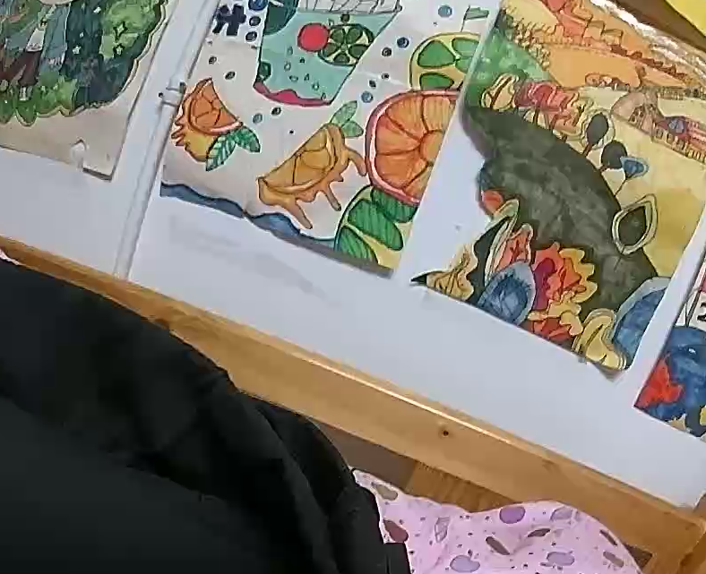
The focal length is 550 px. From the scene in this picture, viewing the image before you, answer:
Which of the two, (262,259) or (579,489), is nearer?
(579,489)

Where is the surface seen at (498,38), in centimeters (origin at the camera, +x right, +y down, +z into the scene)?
(13.6, -24.7, 48.5)

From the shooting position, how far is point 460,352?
0.53m

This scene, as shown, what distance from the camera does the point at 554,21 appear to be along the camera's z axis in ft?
1.56

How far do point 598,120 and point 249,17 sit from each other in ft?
1.16

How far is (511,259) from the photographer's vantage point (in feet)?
1.69

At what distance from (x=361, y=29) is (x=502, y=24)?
0.13 metres

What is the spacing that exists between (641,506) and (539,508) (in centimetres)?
15.4

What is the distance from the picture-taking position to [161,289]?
0.57 meters

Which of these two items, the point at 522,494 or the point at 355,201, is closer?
the point at 522,494

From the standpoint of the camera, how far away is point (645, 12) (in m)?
0.46

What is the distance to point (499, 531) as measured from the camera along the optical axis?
35.3 centimetres

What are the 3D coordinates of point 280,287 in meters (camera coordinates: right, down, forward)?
(-0.071, 0.000, 0.547)

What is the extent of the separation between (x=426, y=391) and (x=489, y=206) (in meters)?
0.19

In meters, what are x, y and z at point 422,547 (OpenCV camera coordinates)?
(0.041, 0.150, 0.294)

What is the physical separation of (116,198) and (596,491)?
22.58 inches

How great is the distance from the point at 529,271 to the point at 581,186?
99mm

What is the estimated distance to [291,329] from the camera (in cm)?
54.9

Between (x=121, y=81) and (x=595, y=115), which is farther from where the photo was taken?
(x=121, y=81)

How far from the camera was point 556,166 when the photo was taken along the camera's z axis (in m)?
0.49

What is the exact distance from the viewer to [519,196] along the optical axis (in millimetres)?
504
